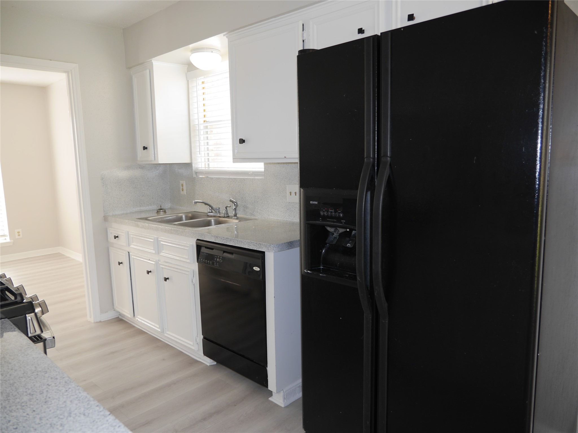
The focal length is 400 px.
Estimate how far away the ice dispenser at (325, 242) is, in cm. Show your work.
Edge pixels: (328, 189), (328, 279)
Actual size ≈ 38.8 cm
Apparent size = 279 − 189 = 90 px
Depth = focal length × actual size ÷ apparent size = 400 × 38.8 ÷ 90 = 172.4 cm
